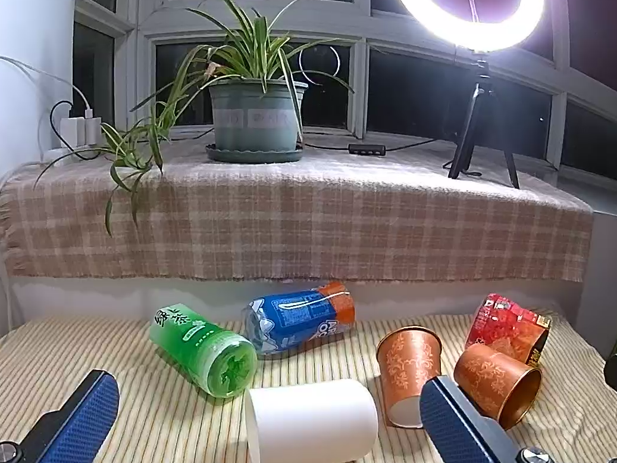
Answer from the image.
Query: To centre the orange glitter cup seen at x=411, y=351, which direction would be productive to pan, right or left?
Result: Right
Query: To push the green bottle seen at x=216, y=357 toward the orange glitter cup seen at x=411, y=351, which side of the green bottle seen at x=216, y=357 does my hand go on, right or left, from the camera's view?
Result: Left
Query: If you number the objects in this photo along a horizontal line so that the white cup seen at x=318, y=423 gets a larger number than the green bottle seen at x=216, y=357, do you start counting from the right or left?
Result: Left
